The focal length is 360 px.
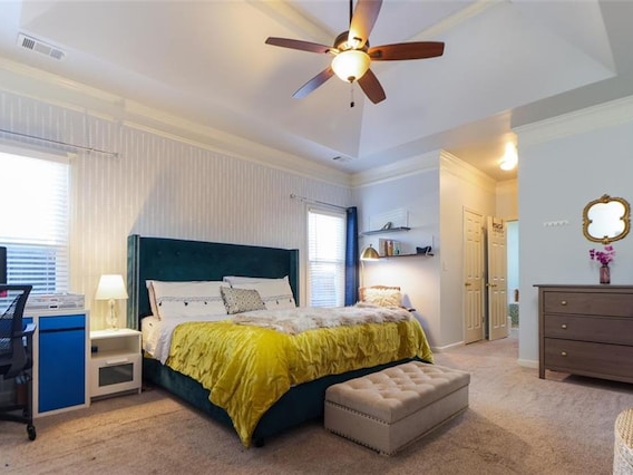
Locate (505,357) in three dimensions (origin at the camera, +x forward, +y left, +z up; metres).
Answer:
(4.92, -2.51, -1.60)

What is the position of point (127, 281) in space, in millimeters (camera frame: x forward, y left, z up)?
(3771, 1985, -460)

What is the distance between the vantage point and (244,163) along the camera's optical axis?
4.94 meters

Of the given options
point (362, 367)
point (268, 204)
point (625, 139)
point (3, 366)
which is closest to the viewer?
point (3, 366)

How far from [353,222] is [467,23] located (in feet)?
11.0

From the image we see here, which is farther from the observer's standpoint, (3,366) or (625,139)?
(625,139)

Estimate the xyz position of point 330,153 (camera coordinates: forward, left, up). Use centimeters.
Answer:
(530, -20, 123)

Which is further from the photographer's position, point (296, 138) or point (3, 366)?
point (296, 138)

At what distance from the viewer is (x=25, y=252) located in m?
3.18

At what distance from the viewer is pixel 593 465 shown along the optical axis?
6.99 feet

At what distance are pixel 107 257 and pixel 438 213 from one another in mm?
4265

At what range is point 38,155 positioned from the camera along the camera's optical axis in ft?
10.7

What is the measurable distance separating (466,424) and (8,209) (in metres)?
4.12

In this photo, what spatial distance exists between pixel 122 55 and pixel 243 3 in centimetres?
112

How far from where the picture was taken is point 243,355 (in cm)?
233

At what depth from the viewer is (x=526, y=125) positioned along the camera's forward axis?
14.5 ft

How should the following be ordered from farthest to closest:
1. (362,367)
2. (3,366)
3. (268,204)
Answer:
(268,204) → (362,367) → (3,366)

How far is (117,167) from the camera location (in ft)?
12.4

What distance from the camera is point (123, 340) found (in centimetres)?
355

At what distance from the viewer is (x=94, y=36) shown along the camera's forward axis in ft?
9.48

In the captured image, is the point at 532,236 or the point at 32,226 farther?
the point at 532,236

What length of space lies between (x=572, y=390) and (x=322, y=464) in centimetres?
276

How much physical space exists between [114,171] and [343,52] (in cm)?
267
